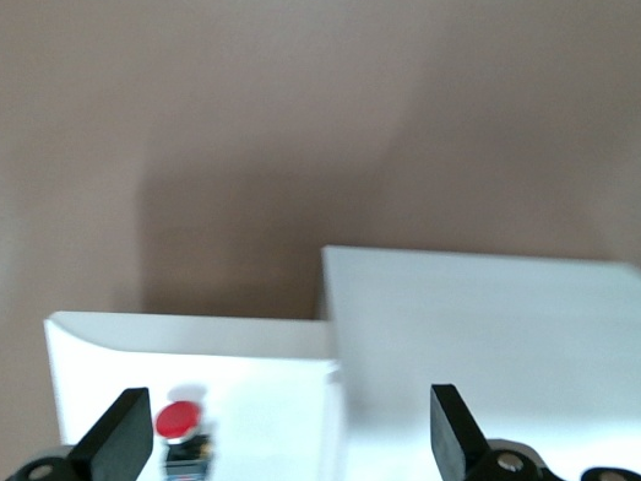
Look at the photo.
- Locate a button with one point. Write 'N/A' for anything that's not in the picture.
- (183, 443)
